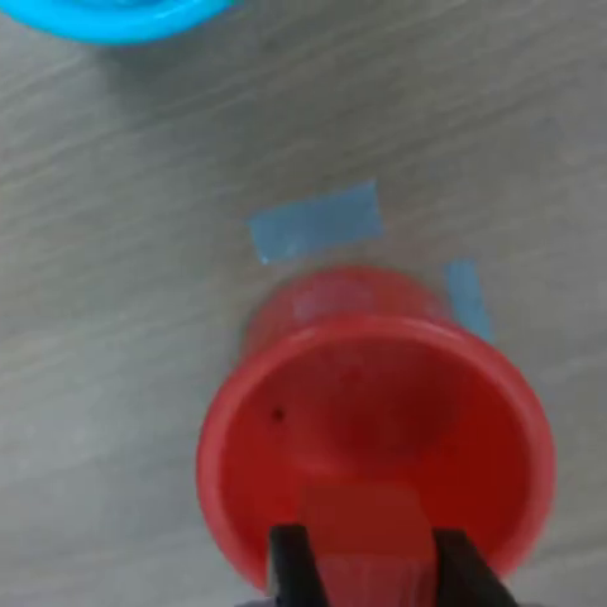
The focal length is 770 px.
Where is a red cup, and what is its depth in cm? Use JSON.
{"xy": [339, 404], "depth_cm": 27.8}
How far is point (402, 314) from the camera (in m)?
0.201
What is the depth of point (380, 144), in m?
0.253
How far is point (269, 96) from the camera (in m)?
0.251
